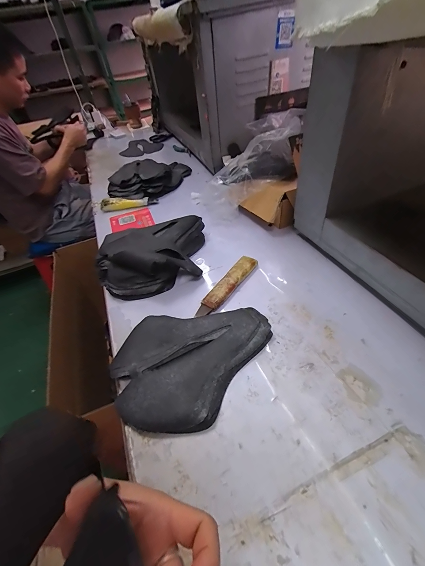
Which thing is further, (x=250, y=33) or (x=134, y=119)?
(x=134, y=119)

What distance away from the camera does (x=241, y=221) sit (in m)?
0.70

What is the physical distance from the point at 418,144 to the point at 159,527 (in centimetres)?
70.2

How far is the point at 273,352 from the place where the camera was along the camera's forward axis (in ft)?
1.38

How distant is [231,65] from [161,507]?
924 mm

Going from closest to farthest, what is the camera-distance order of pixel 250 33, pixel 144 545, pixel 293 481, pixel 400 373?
1. pixel 144 545
2. pixel 293 481
3. pixel 400 373
4. pixel 250 33

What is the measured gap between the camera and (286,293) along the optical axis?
51.0cm

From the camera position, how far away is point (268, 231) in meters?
0.67

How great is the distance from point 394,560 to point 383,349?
0.797 feet

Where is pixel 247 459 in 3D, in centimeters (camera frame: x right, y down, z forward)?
(4.3, 21.8, 32.0)

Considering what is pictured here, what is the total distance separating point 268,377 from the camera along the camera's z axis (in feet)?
1.28

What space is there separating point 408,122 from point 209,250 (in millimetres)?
450

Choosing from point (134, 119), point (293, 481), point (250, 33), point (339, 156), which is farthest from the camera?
point (134, 119)

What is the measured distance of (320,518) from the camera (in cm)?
27.5

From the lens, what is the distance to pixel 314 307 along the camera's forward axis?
1.569ft

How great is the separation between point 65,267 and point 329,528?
1281 mm

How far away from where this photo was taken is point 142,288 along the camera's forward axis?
20.75 inches

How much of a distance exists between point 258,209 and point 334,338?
0.37 meters

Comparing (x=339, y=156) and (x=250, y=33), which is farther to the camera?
(x=250, y=33)

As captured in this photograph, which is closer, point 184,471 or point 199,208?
point 184,471

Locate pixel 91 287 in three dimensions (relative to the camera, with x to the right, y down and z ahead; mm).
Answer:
(-550, 19, 1182)

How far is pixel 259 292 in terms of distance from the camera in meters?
0.52

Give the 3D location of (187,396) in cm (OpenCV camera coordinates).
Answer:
(-3.5, 15.8, 36.1)
